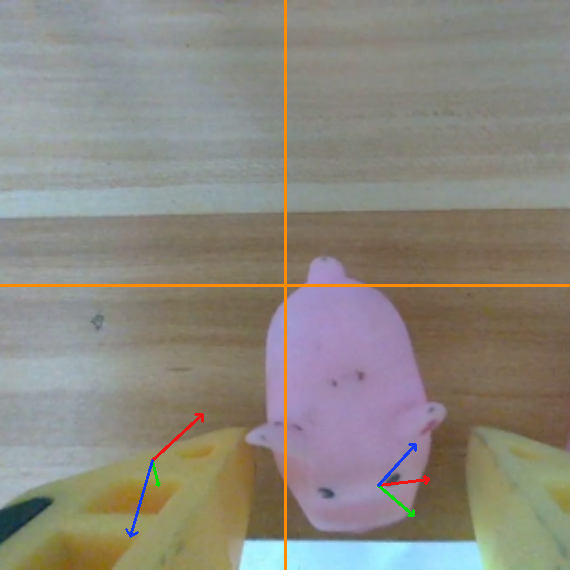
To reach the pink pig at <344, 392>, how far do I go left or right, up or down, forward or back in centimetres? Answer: 0.3 to the left, then 2.2 up, then 0.8 back
